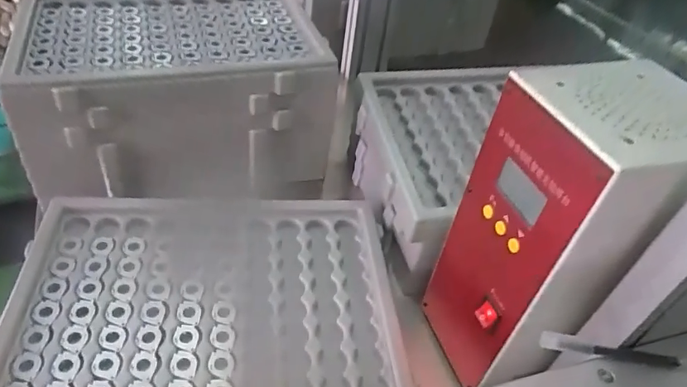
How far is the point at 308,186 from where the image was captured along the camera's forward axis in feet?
2.505

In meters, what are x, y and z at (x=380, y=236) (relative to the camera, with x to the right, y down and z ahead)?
(0.045, 0.054, 0.619)

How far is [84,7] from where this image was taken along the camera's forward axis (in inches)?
27.88

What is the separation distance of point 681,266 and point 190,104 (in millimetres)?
491

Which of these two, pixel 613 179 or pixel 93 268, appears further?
pixel 93 268

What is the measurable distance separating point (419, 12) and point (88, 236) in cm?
82.4

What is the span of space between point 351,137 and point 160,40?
30.9 cm

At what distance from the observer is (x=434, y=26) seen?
1.110 metres

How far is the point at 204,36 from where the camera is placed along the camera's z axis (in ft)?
2.210

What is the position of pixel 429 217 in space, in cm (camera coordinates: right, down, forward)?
(8.9, 2.5, 52.3)

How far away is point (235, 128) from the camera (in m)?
0.633

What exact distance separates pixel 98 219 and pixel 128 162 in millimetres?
85

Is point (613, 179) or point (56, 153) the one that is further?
point (56, 153)

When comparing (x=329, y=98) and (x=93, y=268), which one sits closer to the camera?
(x=93, y=268)

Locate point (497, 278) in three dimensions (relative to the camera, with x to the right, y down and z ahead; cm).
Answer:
(13.1, 7.3, 43.6)

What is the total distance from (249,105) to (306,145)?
0.104 metres

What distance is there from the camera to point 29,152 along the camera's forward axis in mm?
579

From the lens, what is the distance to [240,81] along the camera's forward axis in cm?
60.4

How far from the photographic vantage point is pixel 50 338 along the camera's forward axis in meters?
0.448

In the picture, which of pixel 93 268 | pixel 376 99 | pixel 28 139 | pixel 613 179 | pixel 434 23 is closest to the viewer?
pixel 613 179

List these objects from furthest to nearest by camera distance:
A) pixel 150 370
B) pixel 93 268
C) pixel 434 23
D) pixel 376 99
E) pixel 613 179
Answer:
1. pixel 434 23
2. pixel 376 99
3. pixel 93 268
4. pixel 150 370
5. pixel 613 179

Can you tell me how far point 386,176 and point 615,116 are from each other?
260 millimetres

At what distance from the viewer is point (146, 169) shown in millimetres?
624
